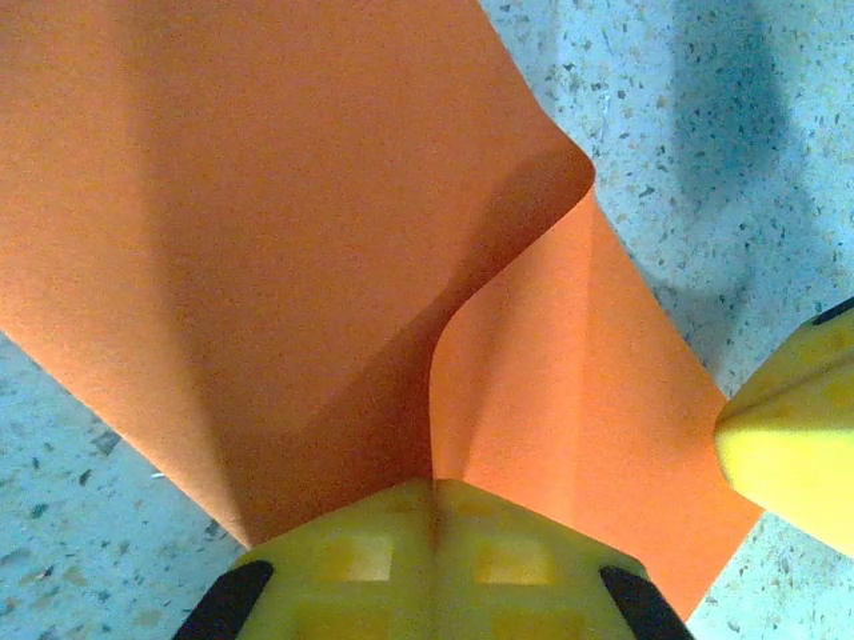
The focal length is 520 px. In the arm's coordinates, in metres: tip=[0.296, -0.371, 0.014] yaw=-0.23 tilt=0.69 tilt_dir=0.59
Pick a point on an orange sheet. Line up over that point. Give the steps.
Orange sheet: at (259, 199)
Where the gripper would land: (430, 507)
Error right in the picture ≈ -0.031 m
Error up in the picture ≈ 0.052 m
Picture right, in the arm's axes = (cos(yaw), sin(yaw)) = (cos(-0.23), sin(-0.23)) = (0.974, -0.228)
Picture up, in the arm's axes = (-sin(yaw), cos(yaw)) = (0.228, 0.974)
Move = error right × picture right + error up × picture up = -0.031 × (0.974, -0.228) + 0.052 × (0.228, 0.974) = (-0.018, 0.058) m
Target = tip + move = (0.296, -0.371) + (-0.018, 0.058) = (0.278, -0.313) m
Distance to move = √((-0.018)² + 0.058²) = 0.061 m
Already lined up (within 0.02 m)? 0.061 ≥ 0.02, so no
